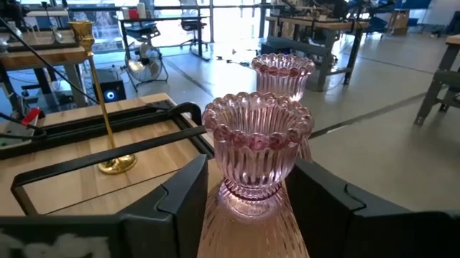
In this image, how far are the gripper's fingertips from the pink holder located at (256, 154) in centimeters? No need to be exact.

It measures 3cm.

